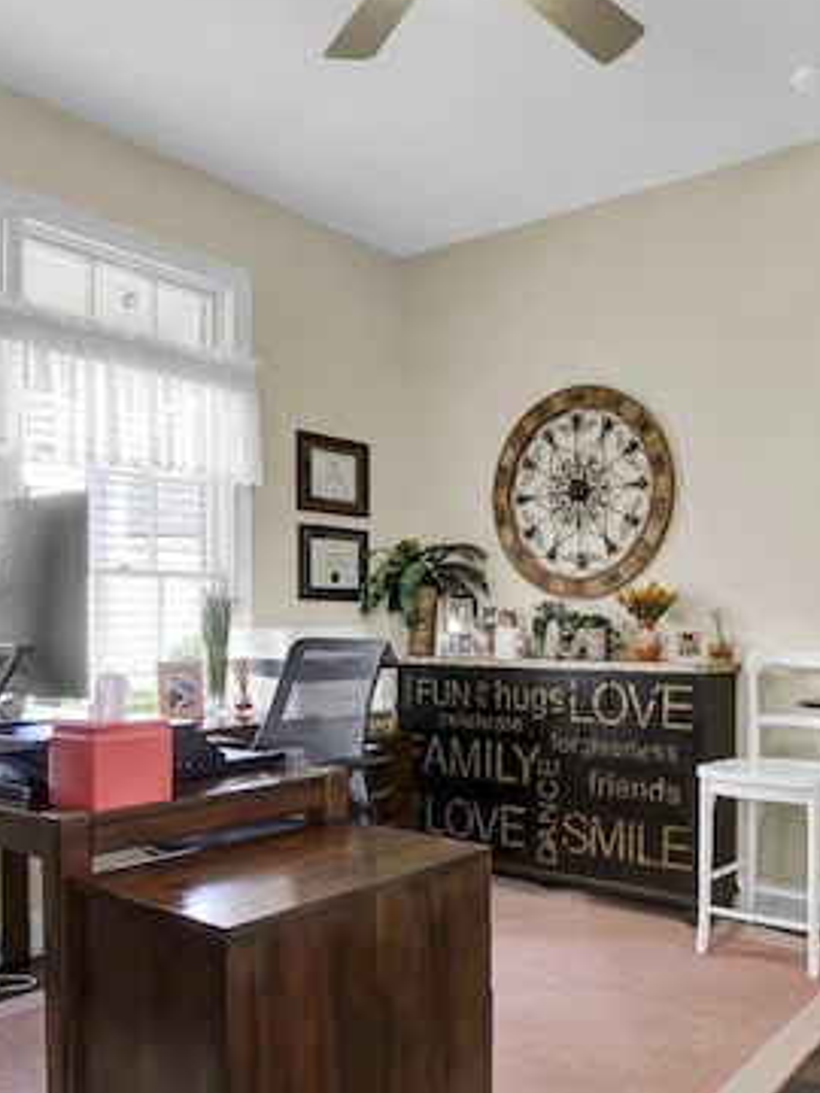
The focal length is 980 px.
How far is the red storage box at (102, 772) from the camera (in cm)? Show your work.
Endpoints: (47, 766), (173, 766)
Actual size ~ 23.4 cm
Apparent size = 173 - 47 = 126 px
Depth = focal length * actual size / apparent size = 980 * 23.4 / 126 = 182.0 cm
